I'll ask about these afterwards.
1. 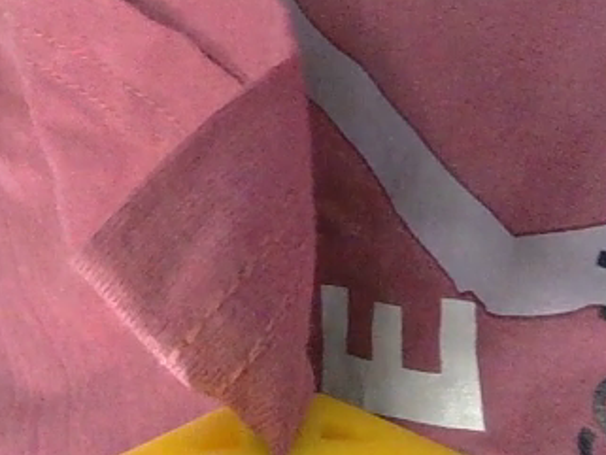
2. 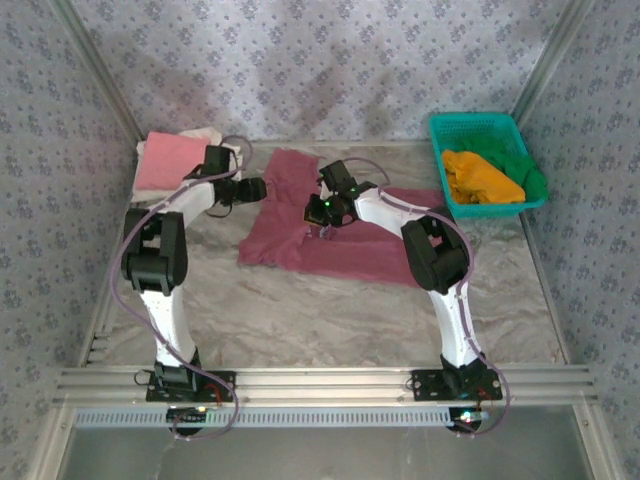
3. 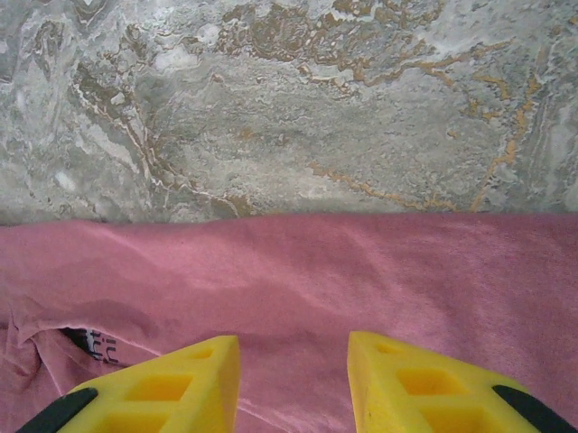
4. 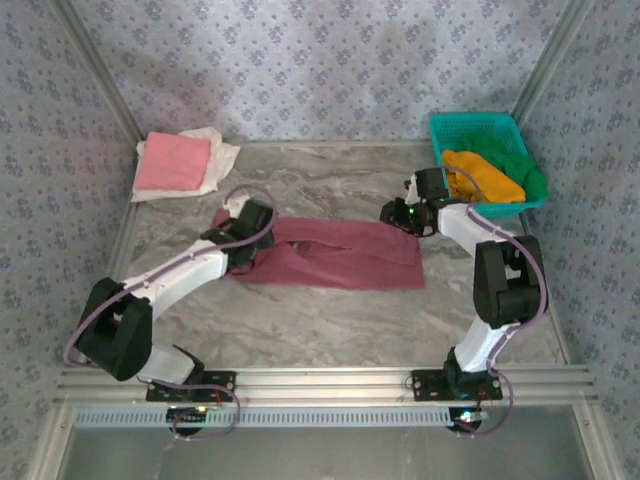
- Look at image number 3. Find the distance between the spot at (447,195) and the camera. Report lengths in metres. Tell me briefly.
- 0.139 m from the camera.
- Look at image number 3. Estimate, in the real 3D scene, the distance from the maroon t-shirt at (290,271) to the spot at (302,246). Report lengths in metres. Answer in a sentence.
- That's roughly 0.013 m.
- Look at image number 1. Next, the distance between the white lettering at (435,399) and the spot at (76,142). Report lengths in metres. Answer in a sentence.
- The distance is about 0.084 m.
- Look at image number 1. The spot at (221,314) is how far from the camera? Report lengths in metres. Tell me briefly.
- Looks like 0.079 m.
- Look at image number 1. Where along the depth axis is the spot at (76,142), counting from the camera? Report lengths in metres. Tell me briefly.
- Maybe 0.145 m.
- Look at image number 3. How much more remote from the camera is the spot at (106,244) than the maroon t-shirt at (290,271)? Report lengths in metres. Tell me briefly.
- Estimated 0.084 m.
